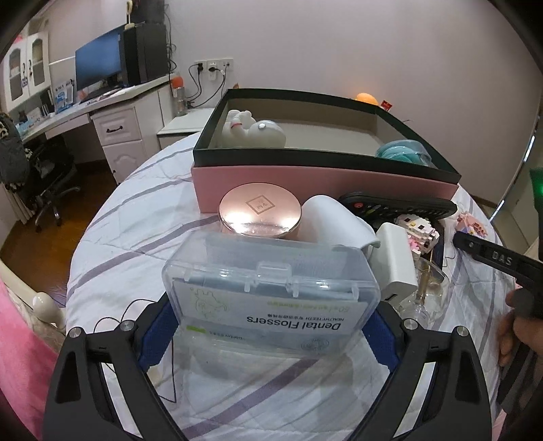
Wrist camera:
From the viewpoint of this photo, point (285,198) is one hundred nineteen millimetres away.
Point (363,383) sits eighty-five millimetres from the camera.
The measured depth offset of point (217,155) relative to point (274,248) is fifty-one millimetres.
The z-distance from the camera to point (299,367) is ninety-four millimetres.
